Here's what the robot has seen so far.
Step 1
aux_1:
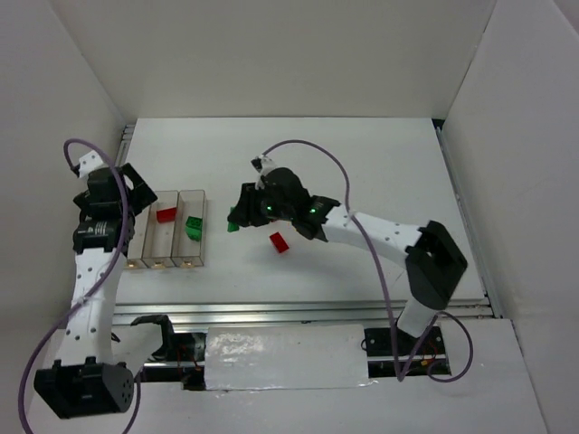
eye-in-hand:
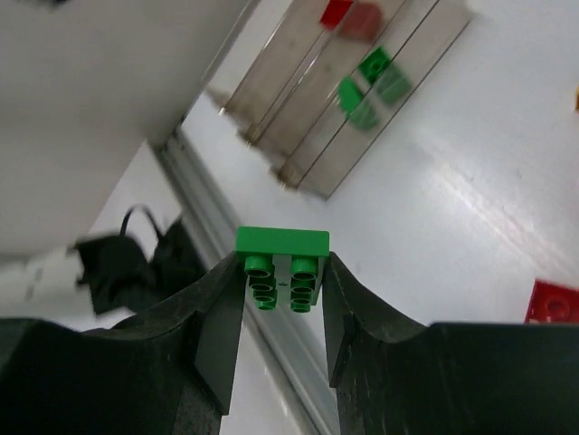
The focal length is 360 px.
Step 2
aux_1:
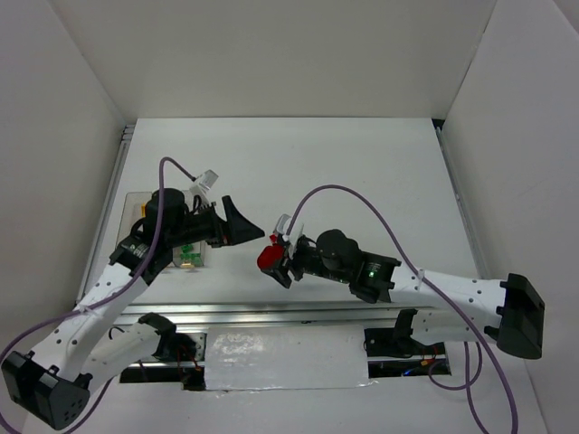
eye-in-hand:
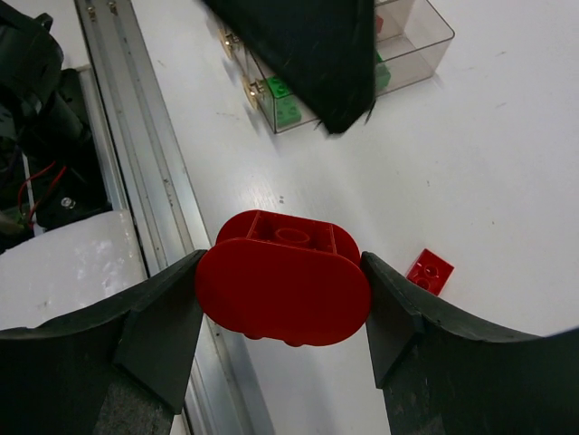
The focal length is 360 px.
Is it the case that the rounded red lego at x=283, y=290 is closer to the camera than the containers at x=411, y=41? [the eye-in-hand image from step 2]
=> Yes
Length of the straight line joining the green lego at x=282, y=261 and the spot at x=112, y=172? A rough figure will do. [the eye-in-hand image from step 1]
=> 619 millimetres
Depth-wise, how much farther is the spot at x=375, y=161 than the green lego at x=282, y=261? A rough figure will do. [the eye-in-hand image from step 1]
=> 234 millimetres
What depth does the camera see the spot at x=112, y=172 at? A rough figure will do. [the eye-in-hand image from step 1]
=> 641 millimetres
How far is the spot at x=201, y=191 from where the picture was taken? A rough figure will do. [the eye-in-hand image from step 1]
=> 535 millimetres
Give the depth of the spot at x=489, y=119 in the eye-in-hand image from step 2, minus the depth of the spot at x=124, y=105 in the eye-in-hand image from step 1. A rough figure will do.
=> -147 millimetres
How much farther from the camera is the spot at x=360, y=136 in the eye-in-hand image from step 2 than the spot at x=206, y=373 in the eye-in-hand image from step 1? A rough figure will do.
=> 322 millimetres
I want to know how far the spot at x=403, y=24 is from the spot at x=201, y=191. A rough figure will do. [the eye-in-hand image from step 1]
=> 346 millimetres
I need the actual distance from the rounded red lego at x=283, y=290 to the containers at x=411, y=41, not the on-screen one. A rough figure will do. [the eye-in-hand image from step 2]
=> 453 millimetres
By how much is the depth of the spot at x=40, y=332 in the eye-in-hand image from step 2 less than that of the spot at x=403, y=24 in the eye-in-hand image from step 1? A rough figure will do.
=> 302 millimetres
